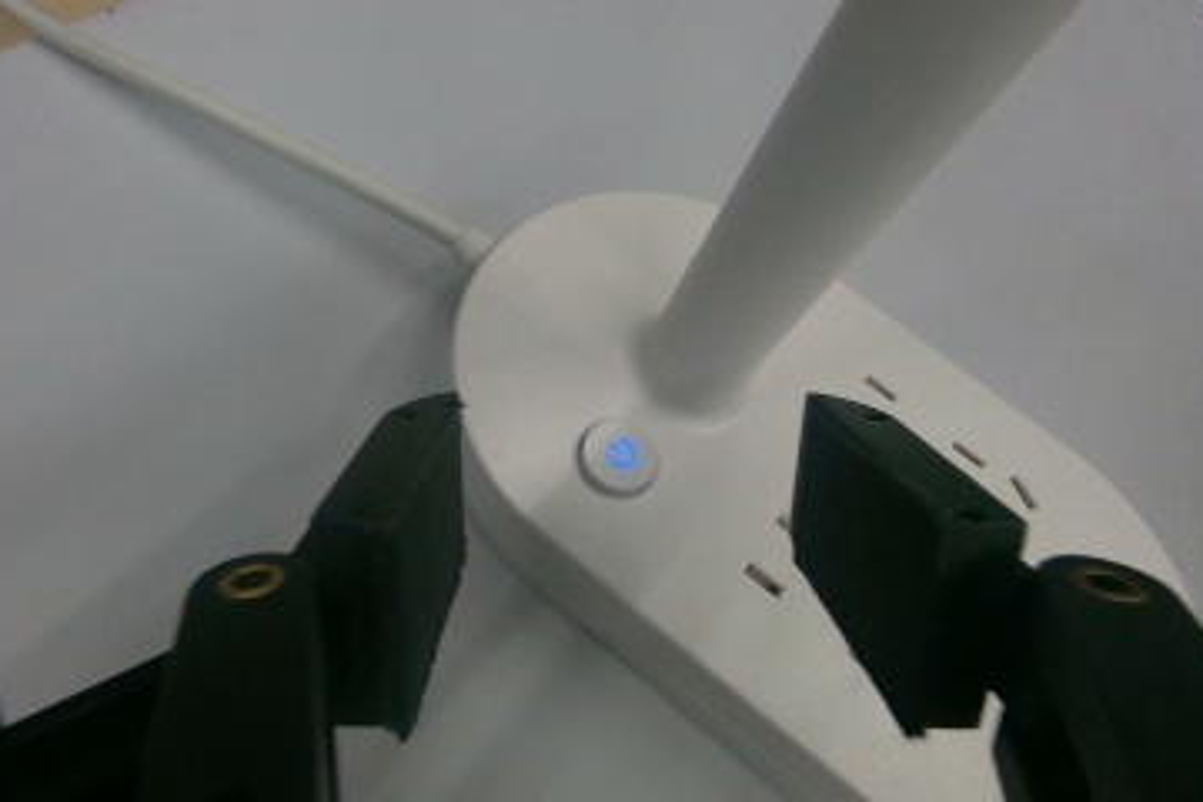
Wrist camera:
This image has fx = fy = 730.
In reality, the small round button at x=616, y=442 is 1.5 centimetres wide.
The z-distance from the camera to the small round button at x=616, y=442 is 14.2 centimetres.
